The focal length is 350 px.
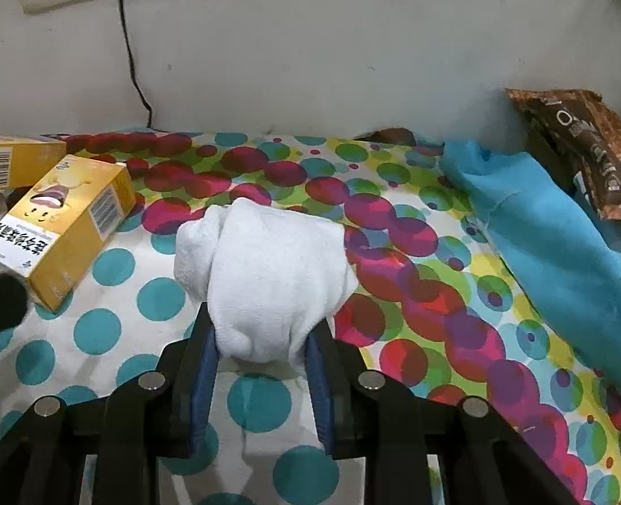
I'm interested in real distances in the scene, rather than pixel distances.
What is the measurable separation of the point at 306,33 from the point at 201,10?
0.259 ft

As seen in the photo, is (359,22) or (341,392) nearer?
(341,392)

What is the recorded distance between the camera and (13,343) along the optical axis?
0.453ft

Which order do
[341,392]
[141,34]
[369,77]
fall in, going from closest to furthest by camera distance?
[341,392] < [141,34] < [369,77]

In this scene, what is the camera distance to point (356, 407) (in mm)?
78

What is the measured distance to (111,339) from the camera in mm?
155

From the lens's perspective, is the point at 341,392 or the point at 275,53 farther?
the point at 275,53

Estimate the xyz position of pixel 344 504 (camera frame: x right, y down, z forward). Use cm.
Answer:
(1.8, 10.3, 11.8)

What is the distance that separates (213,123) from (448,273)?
0.672ft

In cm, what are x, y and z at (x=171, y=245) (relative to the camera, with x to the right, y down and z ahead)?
(-8.3, -0.3, 20.0)

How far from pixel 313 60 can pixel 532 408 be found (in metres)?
0.274

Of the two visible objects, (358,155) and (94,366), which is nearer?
(94,366)

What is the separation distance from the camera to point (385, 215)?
236 millimetres

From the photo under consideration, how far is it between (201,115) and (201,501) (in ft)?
0.838

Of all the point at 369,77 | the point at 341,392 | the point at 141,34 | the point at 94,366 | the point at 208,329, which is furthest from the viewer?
the point at 369,77

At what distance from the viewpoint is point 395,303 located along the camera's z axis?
18.8 cm

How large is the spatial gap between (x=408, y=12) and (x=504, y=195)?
160 millimetres

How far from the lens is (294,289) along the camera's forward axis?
0.115 m

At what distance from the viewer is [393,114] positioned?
0.302 m

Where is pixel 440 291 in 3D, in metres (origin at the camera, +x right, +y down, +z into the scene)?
(0.076, 0.023, 0.196)

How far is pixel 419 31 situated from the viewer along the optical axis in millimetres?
243

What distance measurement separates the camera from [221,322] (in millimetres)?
110

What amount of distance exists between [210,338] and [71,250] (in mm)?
119
